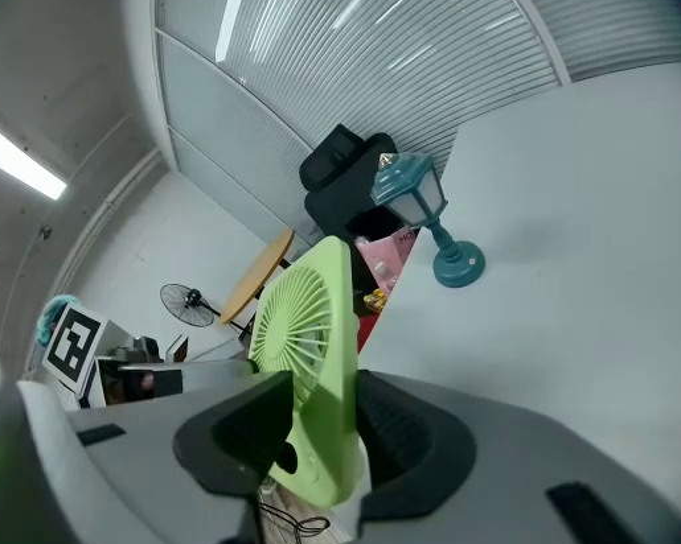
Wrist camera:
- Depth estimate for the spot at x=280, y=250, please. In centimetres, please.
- 132 cm.
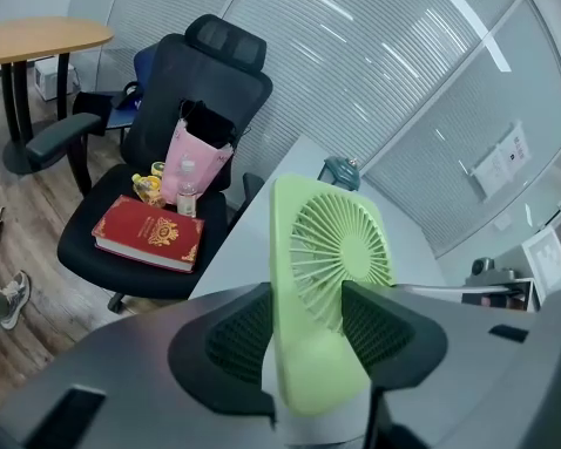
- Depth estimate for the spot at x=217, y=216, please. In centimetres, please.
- 67 cm.
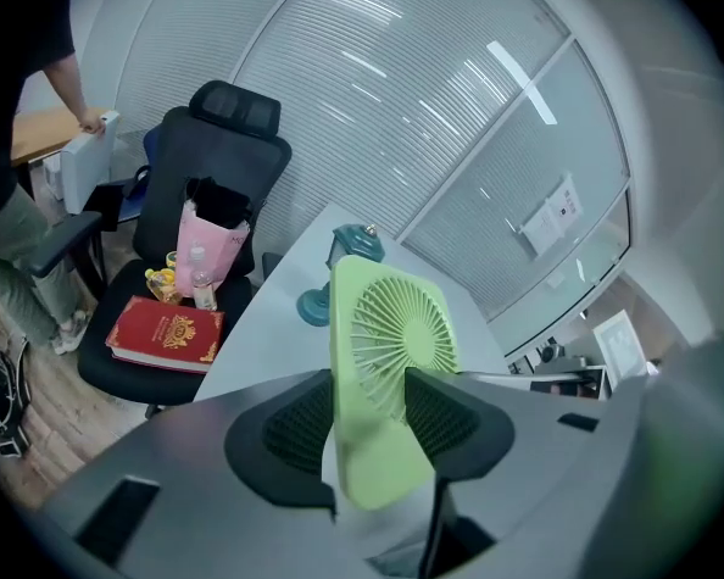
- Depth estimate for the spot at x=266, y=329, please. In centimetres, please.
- 26 cm.
